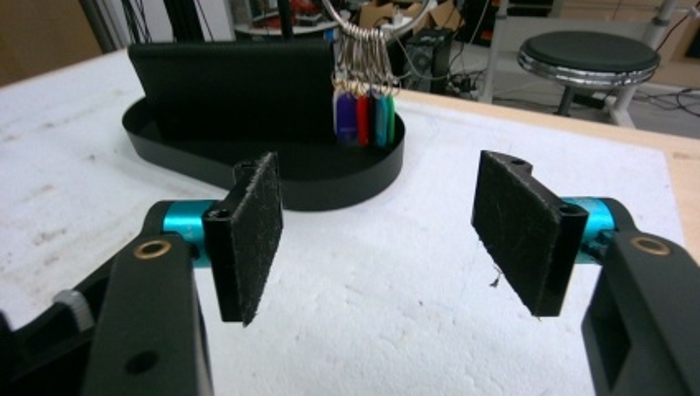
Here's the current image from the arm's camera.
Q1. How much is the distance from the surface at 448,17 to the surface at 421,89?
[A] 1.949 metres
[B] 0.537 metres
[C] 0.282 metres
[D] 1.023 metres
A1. D

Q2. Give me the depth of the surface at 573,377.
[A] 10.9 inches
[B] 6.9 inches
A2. B

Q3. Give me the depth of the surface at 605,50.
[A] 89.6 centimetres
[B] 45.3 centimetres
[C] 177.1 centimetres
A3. A

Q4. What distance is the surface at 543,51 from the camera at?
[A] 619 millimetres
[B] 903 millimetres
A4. B

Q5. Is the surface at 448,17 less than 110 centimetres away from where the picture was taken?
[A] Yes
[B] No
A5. B

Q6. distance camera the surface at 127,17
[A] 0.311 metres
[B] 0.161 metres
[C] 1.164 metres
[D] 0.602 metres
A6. C

